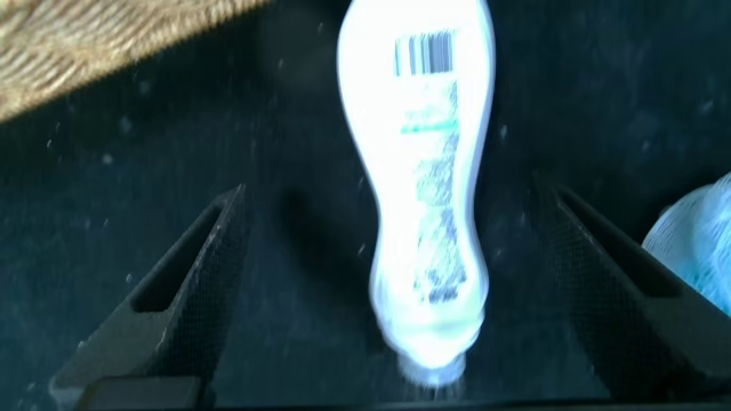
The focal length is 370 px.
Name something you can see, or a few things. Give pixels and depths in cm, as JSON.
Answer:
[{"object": "bottle", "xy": [428, 195], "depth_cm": 11.4}]

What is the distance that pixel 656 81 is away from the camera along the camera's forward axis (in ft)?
0.450

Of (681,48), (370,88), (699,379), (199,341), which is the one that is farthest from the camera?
(681,48)

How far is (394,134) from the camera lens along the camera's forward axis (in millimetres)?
109

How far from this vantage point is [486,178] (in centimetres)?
14.7

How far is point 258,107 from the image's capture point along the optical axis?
140mm

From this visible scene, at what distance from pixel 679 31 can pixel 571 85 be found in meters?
0.040

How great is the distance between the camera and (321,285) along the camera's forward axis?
16.0cm

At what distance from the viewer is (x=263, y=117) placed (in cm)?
14.1

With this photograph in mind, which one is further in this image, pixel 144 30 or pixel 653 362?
pixel 144 30

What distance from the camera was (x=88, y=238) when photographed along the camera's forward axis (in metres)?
0.154

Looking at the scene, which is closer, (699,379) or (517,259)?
(699,379)

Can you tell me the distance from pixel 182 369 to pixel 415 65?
9.3 cm

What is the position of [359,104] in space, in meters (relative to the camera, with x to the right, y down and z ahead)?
(0.000, -0.030, 0.109)

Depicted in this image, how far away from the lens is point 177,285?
8.3cm

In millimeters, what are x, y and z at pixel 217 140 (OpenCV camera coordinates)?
(-55, -25, 144)

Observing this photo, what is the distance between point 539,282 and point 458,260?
0.063m

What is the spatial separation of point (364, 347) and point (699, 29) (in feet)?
0.588
